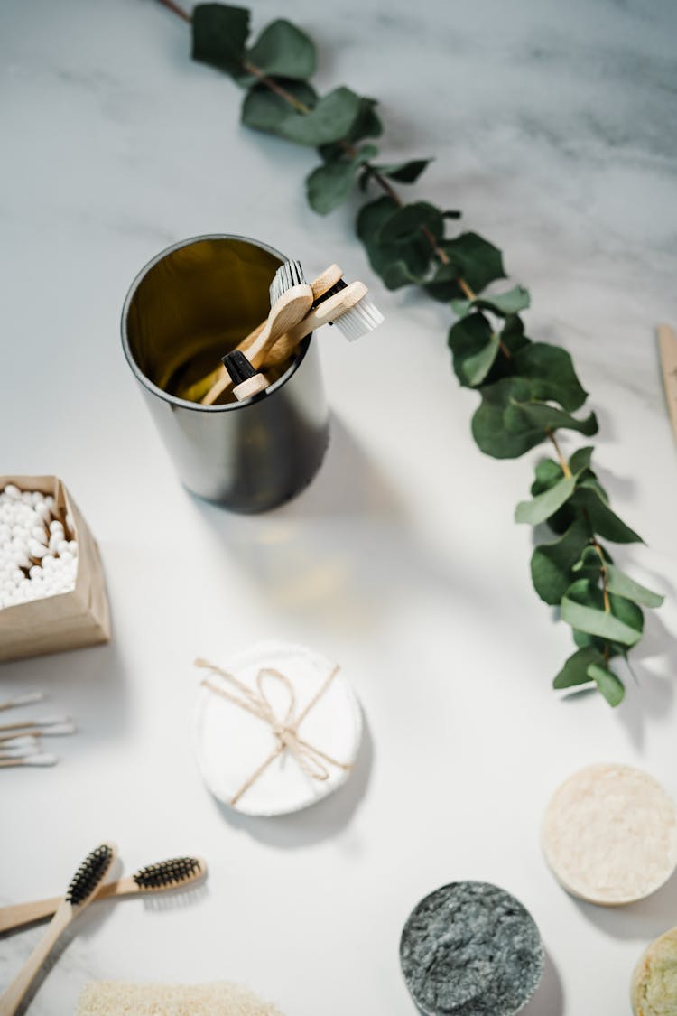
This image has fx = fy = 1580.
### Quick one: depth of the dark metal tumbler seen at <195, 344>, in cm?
Its depth is about 70.2cm.

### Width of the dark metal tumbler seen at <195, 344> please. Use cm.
Best guess: 7.5cm.

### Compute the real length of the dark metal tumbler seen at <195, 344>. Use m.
Around 0.119m, longest side.

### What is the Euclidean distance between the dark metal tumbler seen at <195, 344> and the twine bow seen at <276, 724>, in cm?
approx 17.2cm

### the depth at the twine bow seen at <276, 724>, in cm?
It's roughly 69.4cm from the lens.

